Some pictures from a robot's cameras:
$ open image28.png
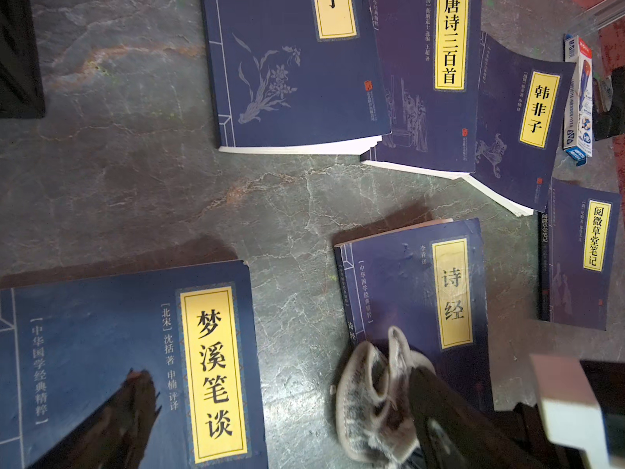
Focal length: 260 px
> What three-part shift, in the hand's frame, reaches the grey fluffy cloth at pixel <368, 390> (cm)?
6 cm right / 10 cm down / 6 cm forward
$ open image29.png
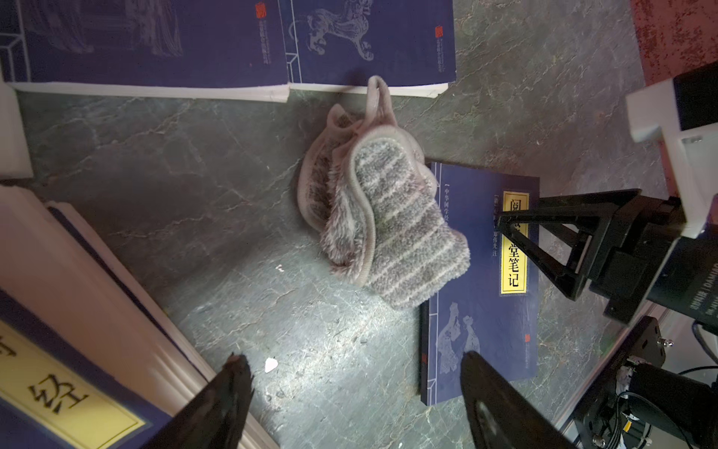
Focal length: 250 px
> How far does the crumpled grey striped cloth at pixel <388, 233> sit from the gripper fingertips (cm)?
Roughly 7 cm
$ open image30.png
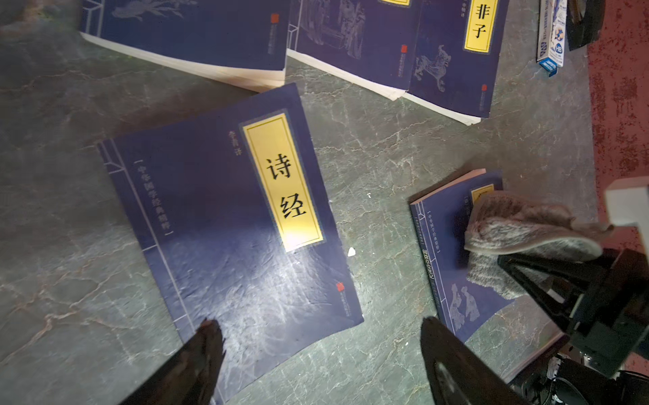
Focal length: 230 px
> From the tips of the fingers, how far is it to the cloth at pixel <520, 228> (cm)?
Roughly 26 cm
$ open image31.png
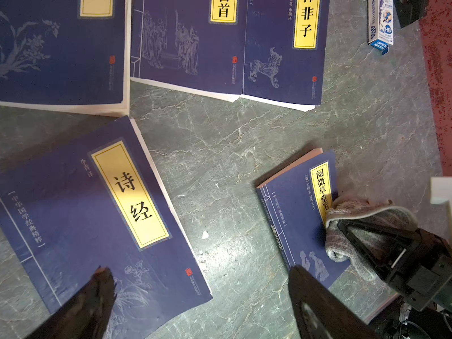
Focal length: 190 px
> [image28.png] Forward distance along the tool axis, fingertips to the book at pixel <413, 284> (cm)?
Roughly 13 cm
